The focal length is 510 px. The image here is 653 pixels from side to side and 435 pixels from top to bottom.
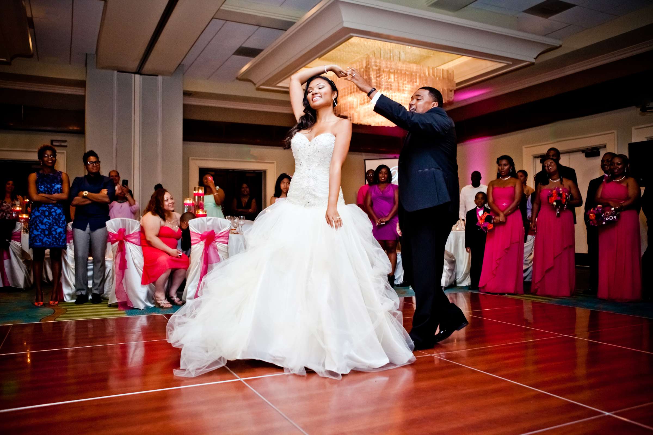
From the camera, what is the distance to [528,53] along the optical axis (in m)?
7.68

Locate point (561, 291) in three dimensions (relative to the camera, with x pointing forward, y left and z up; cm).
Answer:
(566, -263, -82)

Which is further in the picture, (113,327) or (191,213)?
(191,213)

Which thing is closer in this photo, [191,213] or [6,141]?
[191,213]

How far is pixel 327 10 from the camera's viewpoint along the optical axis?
6270 millimetres

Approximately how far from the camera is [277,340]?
255 centimetres

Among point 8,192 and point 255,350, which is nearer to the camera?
point 255,350

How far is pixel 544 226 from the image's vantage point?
5.87 m

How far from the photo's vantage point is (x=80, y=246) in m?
5.12

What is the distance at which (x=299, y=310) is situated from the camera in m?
2.55

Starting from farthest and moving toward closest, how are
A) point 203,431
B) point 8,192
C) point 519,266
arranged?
point 8,192
point 519,266
point 203,431

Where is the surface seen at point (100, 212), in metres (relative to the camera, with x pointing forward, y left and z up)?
(5.18, 2.32, 0.05)

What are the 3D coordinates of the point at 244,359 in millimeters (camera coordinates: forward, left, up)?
(2721, 442, -765)

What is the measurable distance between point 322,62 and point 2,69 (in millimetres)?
5331

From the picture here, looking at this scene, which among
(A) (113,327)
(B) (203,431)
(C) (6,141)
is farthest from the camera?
(C) (6,141)

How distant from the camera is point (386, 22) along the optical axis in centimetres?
650

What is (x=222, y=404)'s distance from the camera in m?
2.04

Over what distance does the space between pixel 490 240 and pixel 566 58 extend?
3884mm

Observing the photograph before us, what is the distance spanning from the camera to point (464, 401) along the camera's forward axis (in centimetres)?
209

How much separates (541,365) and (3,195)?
10.6m

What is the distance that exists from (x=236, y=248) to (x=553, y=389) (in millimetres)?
3919

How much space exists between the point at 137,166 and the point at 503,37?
6005 millimetres

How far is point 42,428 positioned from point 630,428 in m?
2.09
